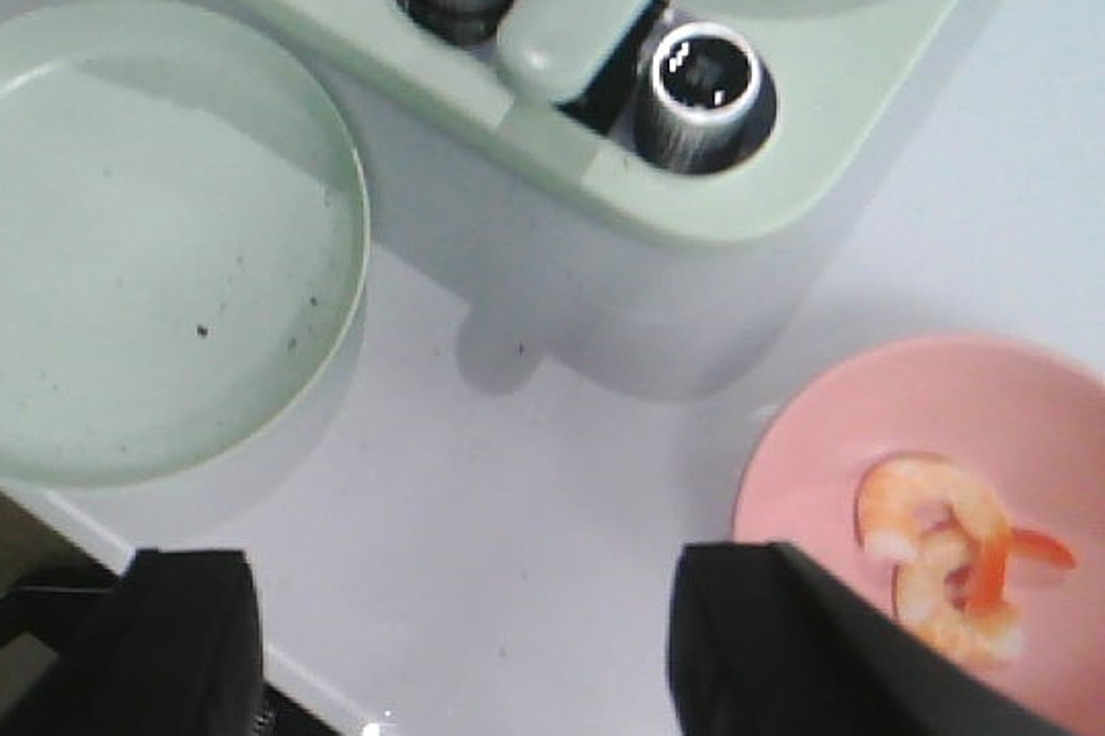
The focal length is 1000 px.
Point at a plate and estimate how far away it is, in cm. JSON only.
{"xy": [107, 247], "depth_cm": 36.8}
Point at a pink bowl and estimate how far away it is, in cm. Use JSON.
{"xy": [993, 403], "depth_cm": 31.4}
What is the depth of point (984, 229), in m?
0.365
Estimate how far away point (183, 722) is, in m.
0.079
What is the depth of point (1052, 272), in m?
0.361
